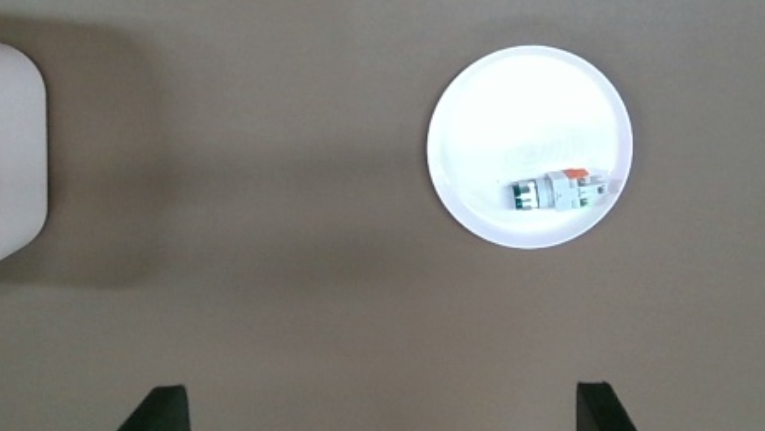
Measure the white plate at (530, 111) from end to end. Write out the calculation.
Actual size ≈ 18.4 cm
Opposite edges: (428, 147), (631, 147)
Apparent size = 631 − 428 = 203 px
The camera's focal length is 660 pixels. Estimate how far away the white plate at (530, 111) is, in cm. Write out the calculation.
Depth = focal length × actual size / apparent size = 660 × 18.4 / 203 = 59.8 cm
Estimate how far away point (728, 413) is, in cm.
63.9
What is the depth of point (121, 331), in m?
0.649
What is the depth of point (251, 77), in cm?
60.7
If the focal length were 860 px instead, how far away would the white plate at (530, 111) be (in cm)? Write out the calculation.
Depth = focal length × actual size / apparent size = 860 × 18.4 / 203 = 78.0 cm
